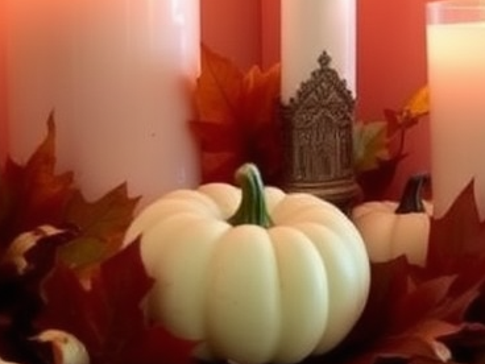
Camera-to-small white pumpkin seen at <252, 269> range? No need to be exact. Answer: Close to 79 centimetres.
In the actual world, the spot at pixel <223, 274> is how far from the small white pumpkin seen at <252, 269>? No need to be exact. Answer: That's roughly 1 centimetre.
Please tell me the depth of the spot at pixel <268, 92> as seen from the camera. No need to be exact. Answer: It's about 96 centimetres away.
